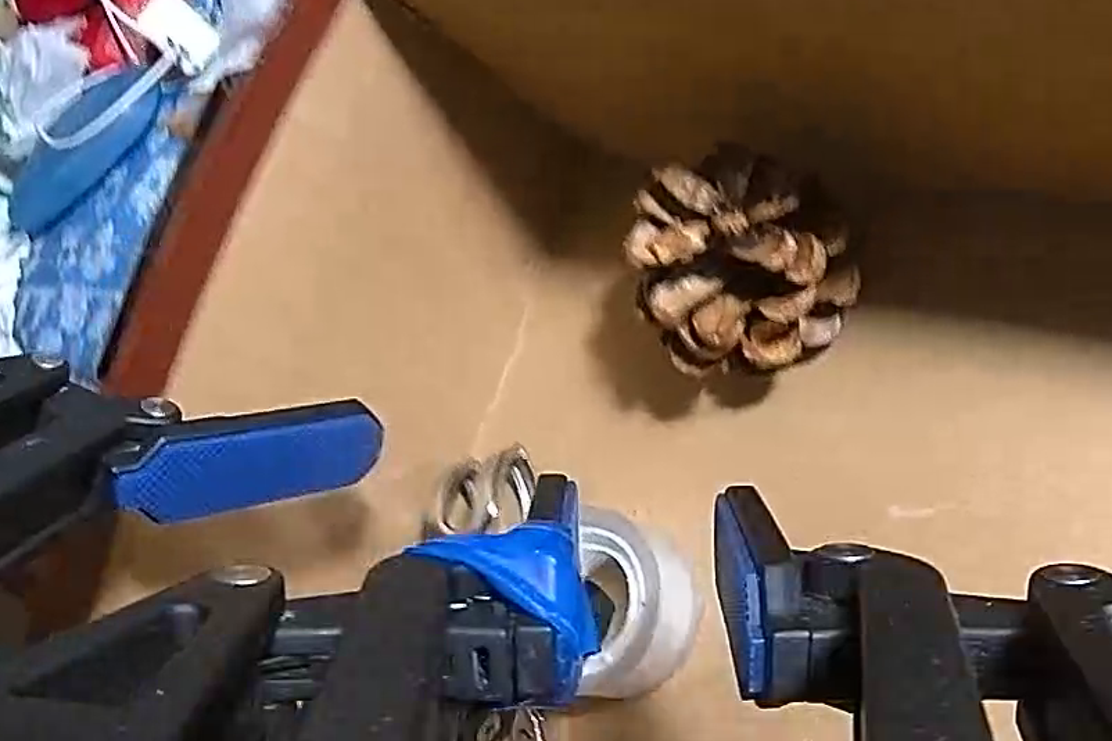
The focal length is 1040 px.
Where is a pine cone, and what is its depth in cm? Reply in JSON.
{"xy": [734, 244], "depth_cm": 21.7}
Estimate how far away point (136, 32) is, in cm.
55.1
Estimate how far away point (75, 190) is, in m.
0.540
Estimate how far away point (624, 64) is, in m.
0.235
